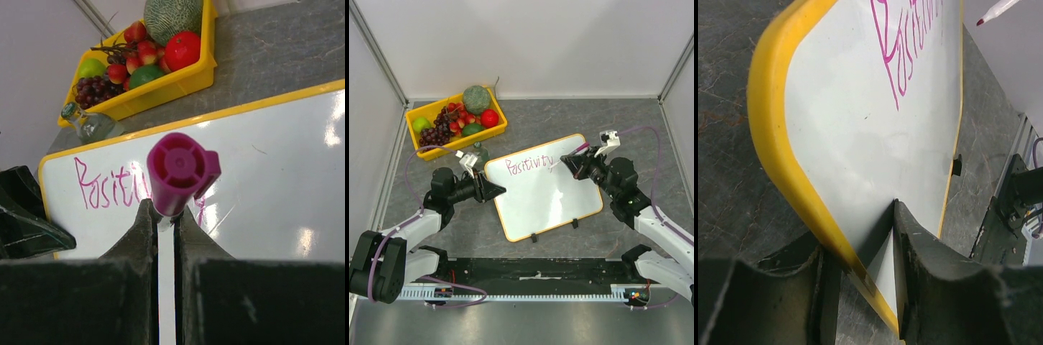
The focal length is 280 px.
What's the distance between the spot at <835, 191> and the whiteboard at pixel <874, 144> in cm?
3.4 cm
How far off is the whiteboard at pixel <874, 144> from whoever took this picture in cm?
11.3 cm
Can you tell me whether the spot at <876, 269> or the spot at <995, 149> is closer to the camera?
the spot at <876, 269>
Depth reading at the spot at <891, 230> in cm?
10.8 cm
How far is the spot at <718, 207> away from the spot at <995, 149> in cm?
50.3 cm
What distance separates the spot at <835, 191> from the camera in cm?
8.6 cm
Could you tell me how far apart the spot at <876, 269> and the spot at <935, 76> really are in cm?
16.2 cm
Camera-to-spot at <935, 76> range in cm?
22.2 cm
